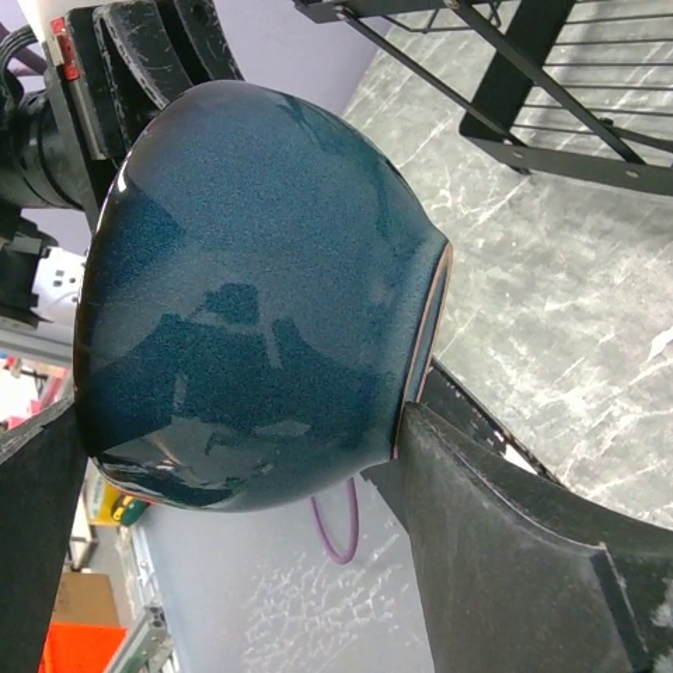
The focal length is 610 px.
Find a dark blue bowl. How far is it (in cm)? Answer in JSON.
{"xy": [269, 260], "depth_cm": 12.7}
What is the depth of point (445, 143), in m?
0.60
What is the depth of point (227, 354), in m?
0.12
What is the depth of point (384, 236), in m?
0.14
